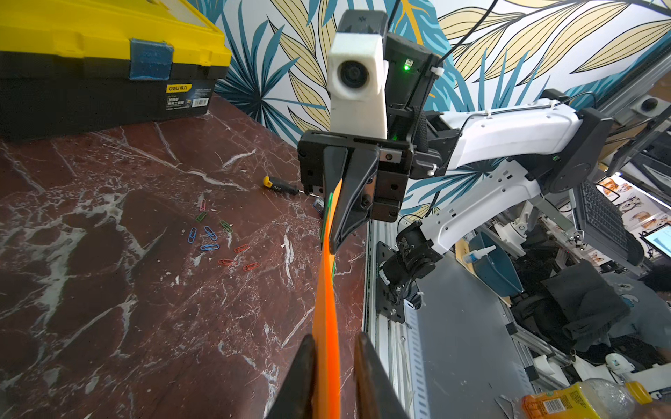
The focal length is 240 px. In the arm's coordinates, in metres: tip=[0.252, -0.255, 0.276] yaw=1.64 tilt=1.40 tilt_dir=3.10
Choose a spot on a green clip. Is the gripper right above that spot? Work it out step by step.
Green clip: at (328, 207)
Where the gripper would land: below the picture
Offset right in the picture ≈ -0.001 m
Offset up in the picture ≈ 0.088 m
Picture right, in the arm's axes = (cos(yaw), sin(yaw)) = (cos(1.64), sin(1.64)) = (-0.069, 0.998)
Picture up, in the arm's axes = (-sin(yaw), cos(yaw)) = (-0.998, -0.069)
Move = offset right × picture right + offset up × picture up = -0.001 × (-0.069, 0.998) + 0.088 × (-0.998, -0.069) = (-0.088, -0.007) m
Goal = tip + move = (0.252, -0.255) + (-0.088, -0.007) = (0.164, -0.262) m
Distance to move = √((-0.088)² + (-0.007)²) = 0.088 m
Lined up (within 0.02 m)? 0.088 ≥ 0.02, so no
